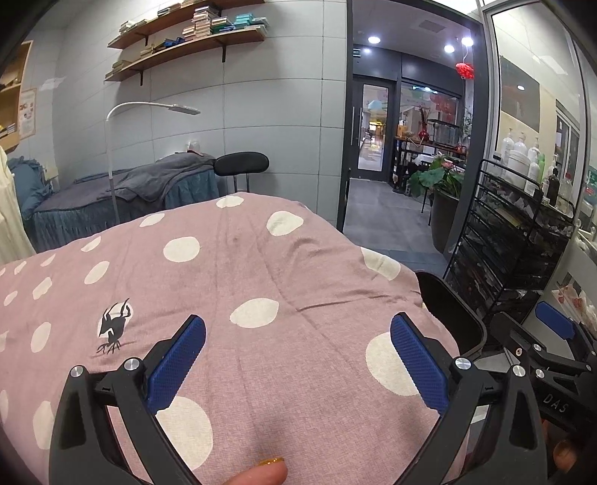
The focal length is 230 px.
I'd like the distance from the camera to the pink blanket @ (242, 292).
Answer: About 33.0 cm.
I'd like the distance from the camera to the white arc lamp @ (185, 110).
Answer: About 88.9 cm.
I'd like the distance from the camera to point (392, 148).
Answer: About 396.6 cm.
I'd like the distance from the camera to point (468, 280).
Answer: About 94.5 cm.
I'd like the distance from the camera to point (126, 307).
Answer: About 24.1 cm.
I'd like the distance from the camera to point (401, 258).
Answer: About 166.0 cm.
